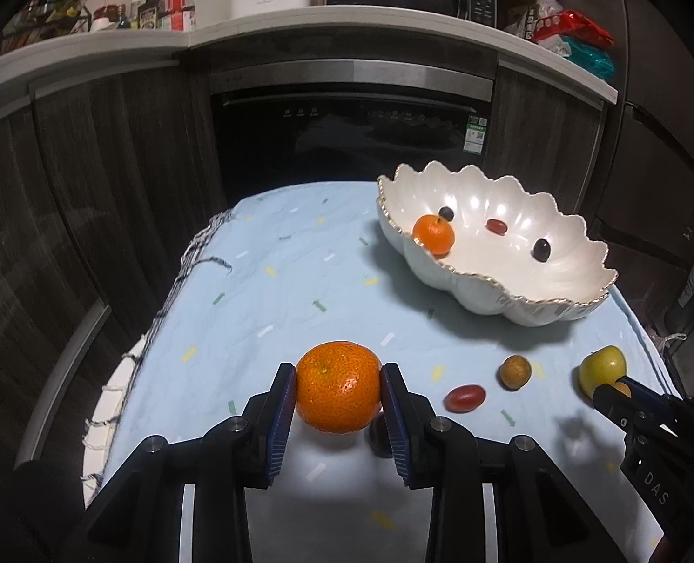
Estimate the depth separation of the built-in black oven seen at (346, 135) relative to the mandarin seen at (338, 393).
My estimate is 0.429 metres.
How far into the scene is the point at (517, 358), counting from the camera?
It's about 0.183 metres away.
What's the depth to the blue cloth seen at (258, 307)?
Approximately 0.241 metres.
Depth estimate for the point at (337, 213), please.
The point at (337, 213) sits about 0.375 metres away.
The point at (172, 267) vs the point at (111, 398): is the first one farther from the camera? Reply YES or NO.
YES
